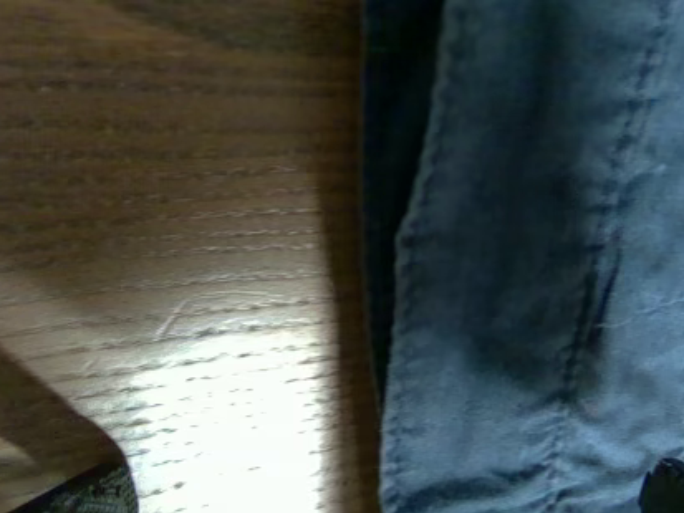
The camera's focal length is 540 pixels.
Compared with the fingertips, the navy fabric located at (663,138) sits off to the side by 2.2 inches to the right.
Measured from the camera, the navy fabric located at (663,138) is 4.2 inches away.
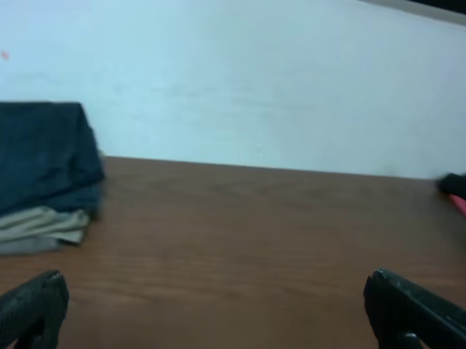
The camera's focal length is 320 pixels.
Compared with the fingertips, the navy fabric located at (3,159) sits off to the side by 10.9 inches to the left.
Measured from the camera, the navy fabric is 15.9 inches away.
